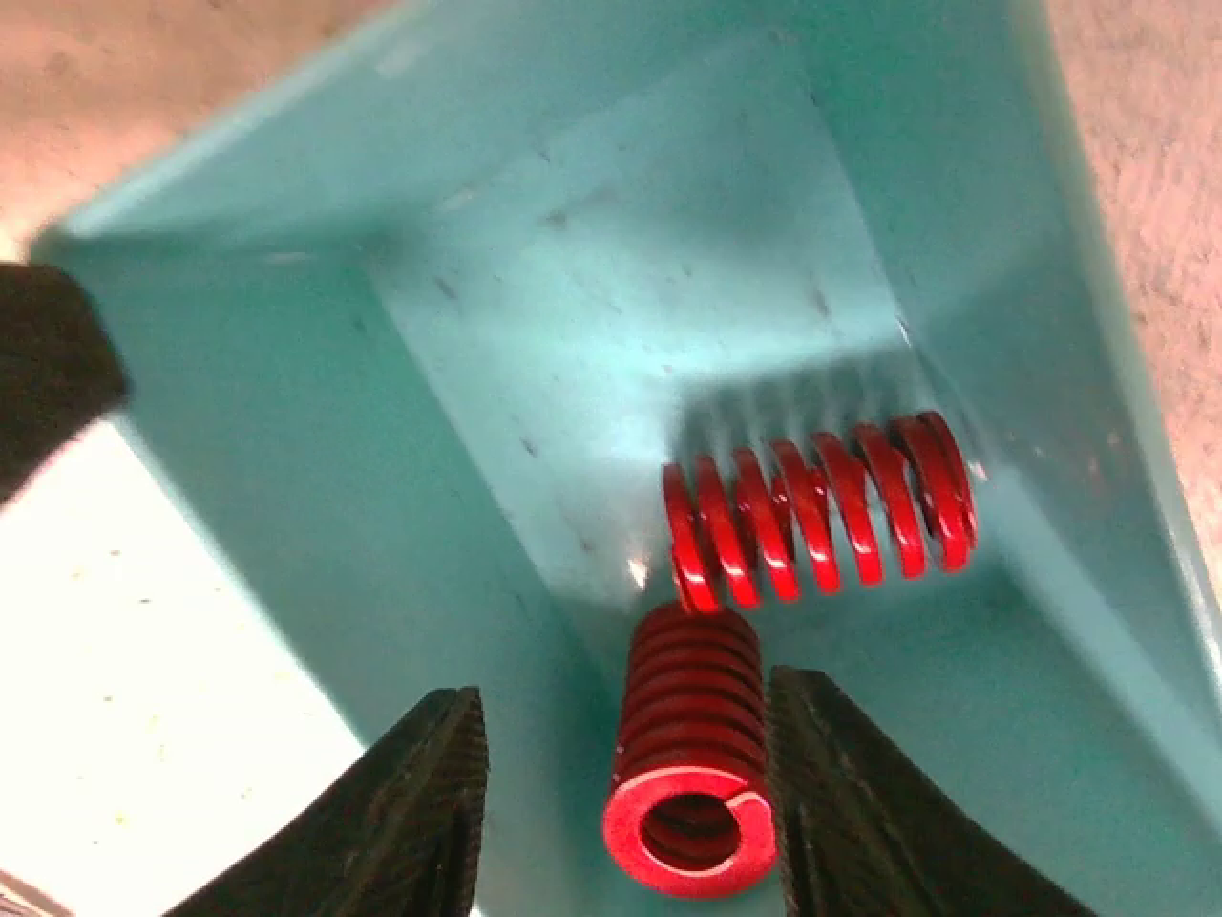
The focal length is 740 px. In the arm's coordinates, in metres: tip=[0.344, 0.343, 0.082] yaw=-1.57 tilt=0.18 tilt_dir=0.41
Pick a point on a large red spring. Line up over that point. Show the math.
Large red spring: pixel (736, 533)
Spot straight below the gripper: (638, 520)
Error right in the picture ≈ 0.018 m
Error up in the picture ≈ 0.008 m
Picture right, in the arm's axes = (cos(yaw), sin(yaw)) = (cos(-1.57), sin(-1.57)) = (0.001, -1.000)
Picture up, in the arm's axes = (-sin(yaw), cos(yaw)) = (1.000, 0.001)
Move = error right × picture right + error up × picture up = 0.018 × (0.001, -1.000) + 0.008 × (1.000, 0.001) = (0.008, -0.018) m
Goal = tip + move = (0.344, 0.343) + (0.008, -0.018) = (0.352, 0.325) m
Length of the move = √(0.008² + (-0.018)²) = 0.01970 m
Lined up before moving (within 0.02 m)? 0.01970 < 0.02, so yes
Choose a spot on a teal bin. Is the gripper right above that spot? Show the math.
Teal bin: pixel (524, 253)
Spot straight below the gripper: (638, 520)
Error right in the picture ≈ -0.022 m
Error up in the picture ≈ 0.055 m
Picture right, in the arm's axes = (cos(yaw), sin(yaw)) = (cos(-1.57), sin(-1.57)) = (0.001, -1.000)
Picture up, in the arm's axes = (-sin(yaw), cos(yaw)) = (1.000, 0.001)
Move = error right × picture right + error up × picture up = -0.022 × (0.001, -1.000) + 0.055 × (1.000, 0.001) = (0.055, 0.022) m
Goal = tip + move = (0.344, 0.343) + (0.055, 0.022) = (0.399, 0.365) m
Length of the move = √(0.055² + 0.022²) = 0.059 m
Lined up (within 0.02 m)? 0.059 ≥ 0.02, so no
